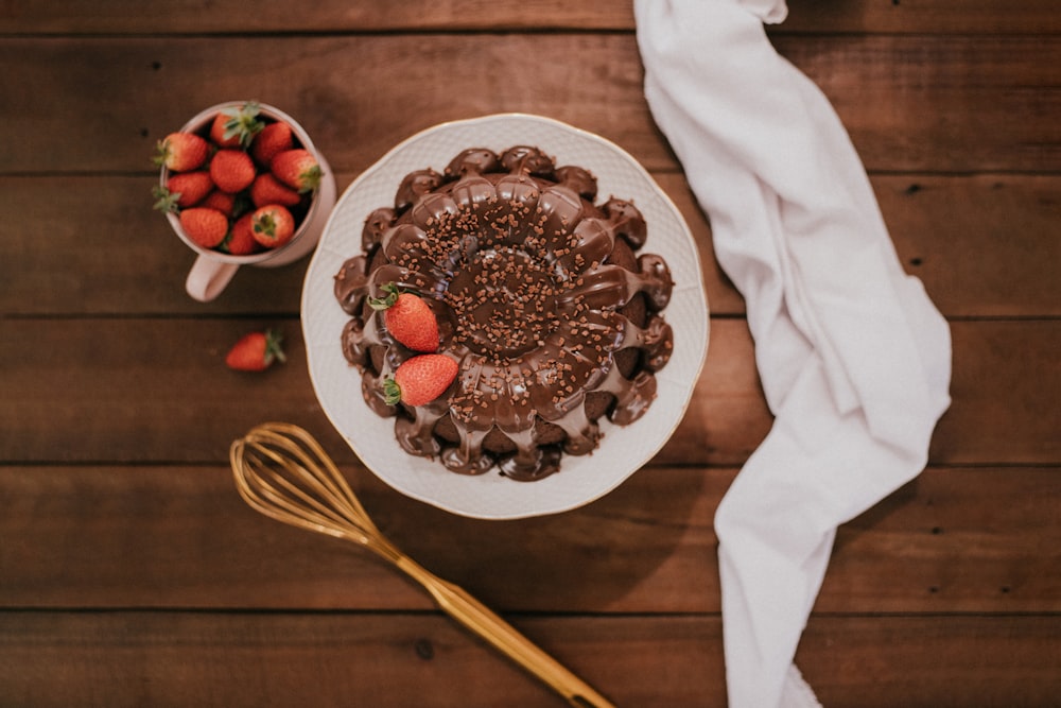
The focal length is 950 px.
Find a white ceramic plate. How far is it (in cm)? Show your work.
Position in the image: (616, 438)
Edge pixels: (413, 496), (604, 139)
Apparent span = √((604 − 413)² + (496 − 139)²) = 405 px
Physical span ≈ 29.0 cm
Distance from the camera = focal length × physical span / apparent span = 950 × 29.0 / 405 = 68.0 cm
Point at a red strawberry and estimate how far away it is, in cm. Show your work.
Position in the image: (420, 380)
Edge pixels: (384, 396), (456, 363)
Apparent span = √((456 − 384)² + (396 − 363)²) = 79 px
Physical span ≈ 5.0 cm
Distance from the camera = focal length × physical span / apparent span = 950 × 5.0 / 79 = 60.1 cm
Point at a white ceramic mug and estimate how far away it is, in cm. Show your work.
Position in the image: (291, 252)
Edge pixels: (208, 300), (301, 126)
Apparent span = √((301 − 208)² + (300 − 126)²) = 197 px
Physical span ≈ 15.1 cm
Distance from the camera = focal length × physical span / apparent span = 950 × 15.1 / 197 = 72.8 cm
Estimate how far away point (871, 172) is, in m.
0.802
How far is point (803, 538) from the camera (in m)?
0.766
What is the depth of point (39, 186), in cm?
81.1
